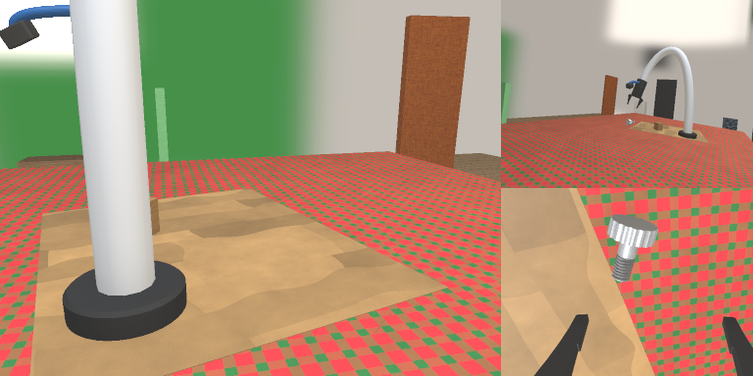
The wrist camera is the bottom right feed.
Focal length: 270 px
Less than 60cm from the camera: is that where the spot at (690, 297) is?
yep
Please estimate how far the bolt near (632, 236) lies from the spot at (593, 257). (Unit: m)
0.057m
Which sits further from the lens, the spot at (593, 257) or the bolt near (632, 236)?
the spot at (593, 257)
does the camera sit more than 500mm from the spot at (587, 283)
nope
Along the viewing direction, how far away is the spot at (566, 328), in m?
0.270m
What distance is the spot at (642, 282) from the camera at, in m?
0.256m
